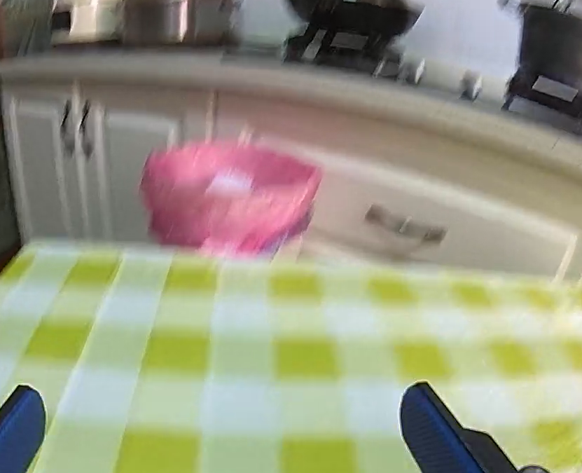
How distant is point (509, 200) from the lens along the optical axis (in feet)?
1.965

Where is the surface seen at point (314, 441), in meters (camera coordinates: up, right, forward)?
(-0.149, 0.021, 0.292)

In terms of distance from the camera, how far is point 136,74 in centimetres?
76.5

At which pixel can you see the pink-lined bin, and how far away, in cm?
(230,200), 50.4 cm

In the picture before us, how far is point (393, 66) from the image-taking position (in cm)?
86.7

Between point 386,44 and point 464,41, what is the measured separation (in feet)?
1.026

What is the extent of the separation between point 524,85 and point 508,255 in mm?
329

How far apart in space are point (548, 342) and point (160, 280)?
0.454m

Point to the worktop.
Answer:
[225,368]

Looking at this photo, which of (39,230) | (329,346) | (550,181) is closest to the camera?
(329,346)

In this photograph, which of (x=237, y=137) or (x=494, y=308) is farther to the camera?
(x=237, y=137)

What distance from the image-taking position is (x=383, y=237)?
712mm

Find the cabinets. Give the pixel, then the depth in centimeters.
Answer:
(85,144), 93.2 centimeters

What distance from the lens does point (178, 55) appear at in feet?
2.796

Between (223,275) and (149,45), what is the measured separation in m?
0.804

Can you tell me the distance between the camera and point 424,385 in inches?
4.29

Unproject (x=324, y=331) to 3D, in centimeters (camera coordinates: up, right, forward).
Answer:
(-9.0, 3.4, 41.0)

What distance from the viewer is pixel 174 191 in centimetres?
51.6

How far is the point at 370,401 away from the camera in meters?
0.334

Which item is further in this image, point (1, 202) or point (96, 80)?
point (1, 202)
